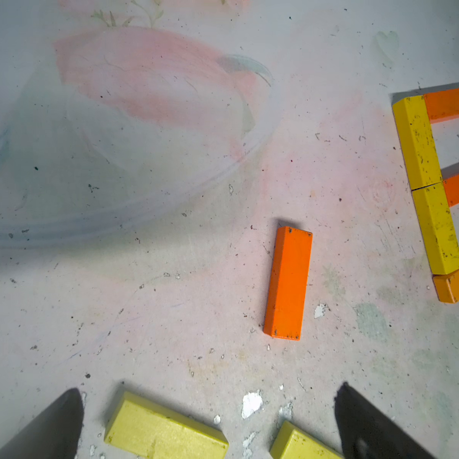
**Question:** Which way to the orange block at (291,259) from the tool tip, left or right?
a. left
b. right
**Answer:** b

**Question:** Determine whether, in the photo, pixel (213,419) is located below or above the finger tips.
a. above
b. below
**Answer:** b

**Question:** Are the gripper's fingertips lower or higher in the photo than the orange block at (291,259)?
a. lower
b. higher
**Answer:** a

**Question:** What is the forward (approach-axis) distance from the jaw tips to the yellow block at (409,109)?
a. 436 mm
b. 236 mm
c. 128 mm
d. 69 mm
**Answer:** b

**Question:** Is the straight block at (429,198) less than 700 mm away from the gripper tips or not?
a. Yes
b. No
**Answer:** a

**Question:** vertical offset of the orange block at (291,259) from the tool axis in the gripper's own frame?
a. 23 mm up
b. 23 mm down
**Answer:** b

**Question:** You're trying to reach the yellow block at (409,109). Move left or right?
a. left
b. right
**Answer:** b

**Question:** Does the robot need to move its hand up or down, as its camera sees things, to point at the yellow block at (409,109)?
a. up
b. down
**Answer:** a

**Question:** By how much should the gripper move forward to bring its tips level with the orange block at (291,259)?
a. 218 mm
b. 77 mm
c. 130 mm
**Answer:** c

